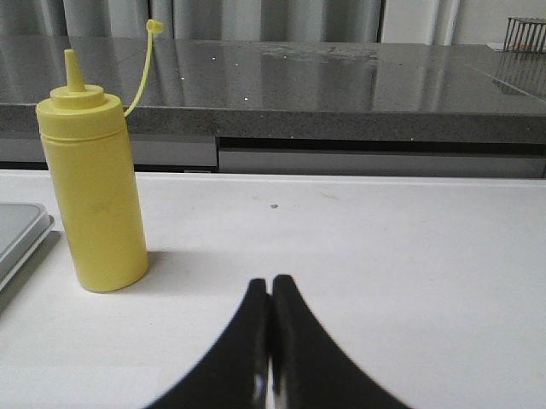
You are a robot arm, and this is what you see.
* **left or right from the jaws to the bottle at pixel (82, 123):** Left.
* **vertical gripper jog to the bottle at pixel (82, 123) in wrist frame:** Up: 1.2 centimeters.
* **the bottle at pixel (82, 123) approach depth from the fingertips:** 20.4 centimeters.
